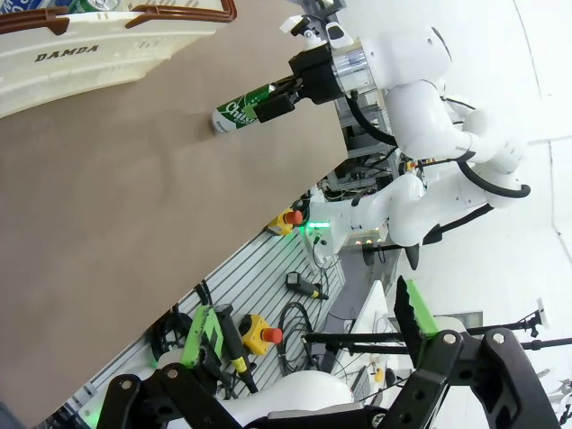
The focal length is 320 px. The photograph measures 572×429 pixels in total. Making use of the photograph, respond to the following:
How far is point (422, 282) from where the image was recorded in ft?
13.342

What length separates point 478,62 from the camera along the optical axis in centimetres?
351.4

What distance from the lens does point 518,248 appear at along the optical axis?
3.651m

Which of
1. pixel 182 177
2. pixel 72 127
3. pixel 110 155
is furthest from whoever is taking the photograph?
pixel 182 177

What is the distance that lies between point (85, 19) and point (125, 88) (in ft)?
0.849

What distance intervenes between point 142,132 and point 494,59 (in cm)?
459.7

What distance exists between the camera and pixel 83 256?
0.357 m

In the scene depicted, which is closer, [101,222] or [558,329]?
[101,222]

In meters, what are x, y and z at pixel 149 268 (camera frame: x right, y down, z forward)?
(-0.201, 0.077, 0.443)

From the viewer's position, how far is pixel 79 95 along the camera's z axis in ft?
1.201

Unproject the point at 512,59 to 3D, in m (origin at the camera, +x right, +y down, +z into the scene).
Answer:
(2.966, -2.094, 3.206)

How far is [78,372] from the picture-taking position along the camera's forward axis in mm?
317

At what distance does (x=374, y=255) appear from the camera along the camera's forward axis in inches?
160.58

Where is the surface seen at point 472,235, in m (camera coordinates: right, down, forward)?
(2.845, 0.299, 4.409)

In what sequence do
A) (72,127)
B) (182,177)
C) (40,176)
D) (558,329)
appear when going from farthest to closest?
1. (558,329)
2. (182,177)
3. (72,127)
4. (40,176)

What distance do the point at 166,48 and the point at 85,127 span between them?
152 mm

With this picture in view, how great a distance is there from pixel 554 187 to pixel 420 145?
4.694 meters

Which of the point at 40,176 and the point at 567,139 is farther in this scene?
the point at 567,139

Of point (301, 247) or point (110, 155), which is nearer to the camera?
point (110, 155)

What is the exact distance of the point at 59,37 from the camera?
0.622ft

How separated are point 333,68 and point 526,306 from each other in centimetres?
368.0

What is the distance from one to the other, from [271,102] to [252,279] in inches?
20.96

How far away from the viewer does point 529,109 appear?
334.3 centimetres
